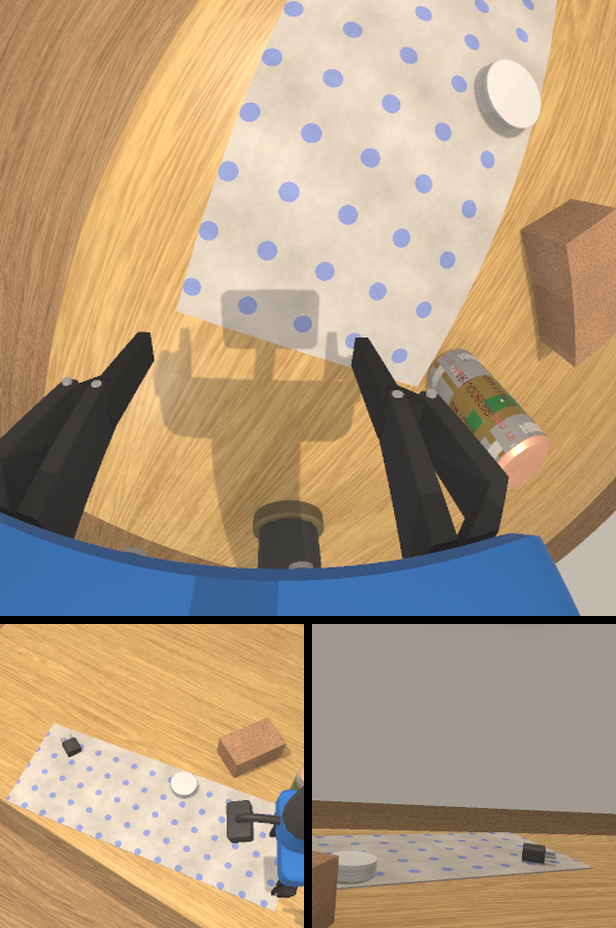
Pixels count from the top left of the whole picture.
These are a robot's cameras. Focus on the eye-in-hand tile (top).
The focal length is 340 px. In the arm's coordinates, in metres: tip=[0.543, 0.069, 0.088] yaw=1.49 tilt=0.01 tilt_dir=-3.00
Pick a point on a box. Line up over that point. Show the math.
Box: pixel (576, 278)
Going straight down, the gripper lands at: (259, 292)
Offset right in the picture ≈ 0.254 m
Offset up in the picture ≈ 0.044 m
Picture right, in the arm's axes = (cos(yaw), sin(yaw)) = (cos(1.49), sin(1.49)) = (0.081, 0.997)
Picture up, in the arm's axes = (-sin(yaw), cos(yaw)) = (-0.997, 0.081)
Move = offset right × picture right + offset up × picture up = 0.254 × (0.081, 0.997) + 0.044 × (-0.997, 0.081) = (-0.023, 0.257) m
Target = tip + move = (0.543, 0.069) + (-0.023, 0.257) = (0.520, 0.326) m
Length of the move = √((-0.023)² + 0.257²) = 0.258 m
Lined up before the move (within 0.02 m)? 0.258 ≥ 0.02, so no
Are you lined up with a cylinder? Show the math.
Cylinder: pixel (507, 95)
Going straight down, the gripper lands at: (259, 292)
Offset right in the picture ≈ 0.189 m
Offset up in the picture ≈ 0.178 m
Picture right, in the arm's axes = (cos(yaw), sin(yaw)) = (cos(1.49), sin(1.49)) = (0.081, 0.997)
Picture up, in the arm's axes = (-sin(yaw), cos(yaw)) = (-0.997, 0.081)
Move = offset right × picture right + offset up × picture up = 0.189 × (0.081, 0.997) + 0.178 × (-0.997, 0.081) = (-0.162, 0.203) m
Target = tip + move = (0.543, 0.069) + (-0.162, 0.203) = (0.381, 0.272) m
Length of the move = √((-0.162)² + 0.203²) = 0.260 m
Lined up (within 0.02 m)? 0.260 ≥ 0.02, so no
